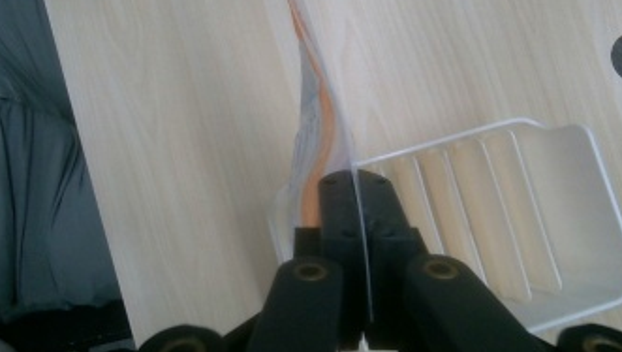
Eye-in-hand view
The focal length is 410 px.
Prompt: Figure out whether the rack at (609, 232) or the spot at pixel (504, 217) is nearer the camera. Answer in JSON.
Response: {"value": "rack at (609, 232)"}

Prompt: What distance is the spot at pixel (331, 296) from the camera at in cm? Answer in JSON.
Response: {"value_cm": 6.6}

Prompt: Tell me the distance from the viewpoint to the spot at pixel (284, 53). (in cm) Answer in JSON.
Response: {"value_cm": 36.9}

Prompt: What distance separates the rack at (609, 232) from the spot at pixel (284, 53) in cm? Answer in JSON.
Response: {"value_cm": 28.9}

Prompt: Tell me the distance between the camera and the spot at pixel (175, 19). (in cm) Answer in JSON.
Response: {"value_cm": 37.0}

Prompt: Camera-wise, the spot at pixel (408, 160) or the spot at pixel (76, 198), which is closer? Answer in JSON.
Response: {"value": "spot at pixel (408, 160)"}

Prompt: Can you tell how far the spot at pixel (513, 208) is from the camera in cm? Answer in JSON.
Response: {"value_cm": 34.3}

